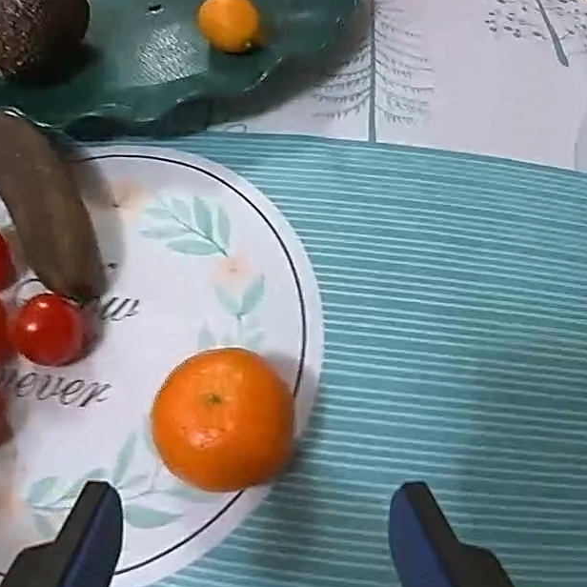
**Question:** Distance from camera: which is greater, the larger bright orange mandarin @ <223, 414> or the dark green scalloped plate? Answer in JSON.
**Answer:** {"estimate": "dark green scalloped plate"}

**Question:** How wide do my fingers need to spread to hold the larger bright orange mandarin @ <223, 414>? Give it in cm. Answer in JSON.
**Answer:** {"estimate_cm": 4.4}

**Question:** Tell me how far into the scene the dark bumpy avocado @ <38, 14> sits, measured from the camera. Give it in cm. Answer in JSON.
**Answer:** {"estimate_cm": 25.8}

